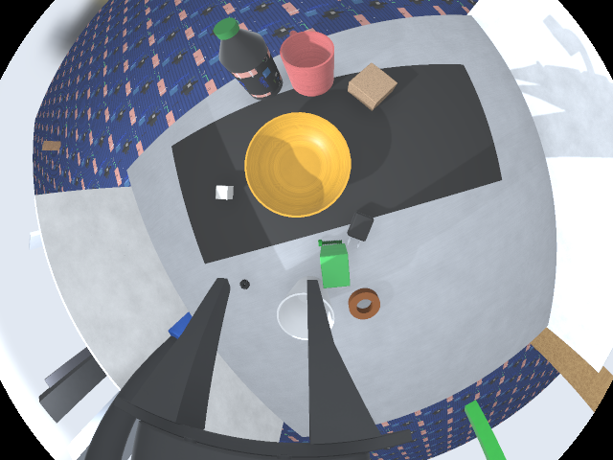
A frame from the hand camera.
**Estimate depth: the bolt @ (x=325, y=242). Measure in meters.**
~0.373 meters

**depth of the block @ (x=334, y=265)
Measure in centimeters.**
~31.8 centimeters

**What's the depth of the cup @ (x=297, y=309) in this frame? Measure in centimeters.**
~37.8 centimeters

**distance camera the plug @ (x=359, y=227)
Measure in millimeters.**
~351 millimeters

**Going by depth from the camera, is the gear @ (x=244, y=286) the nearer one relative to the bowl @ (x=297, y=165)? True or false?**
false

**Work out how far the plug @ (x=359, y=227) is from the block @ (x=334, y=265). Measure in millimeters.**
~82 millimeters

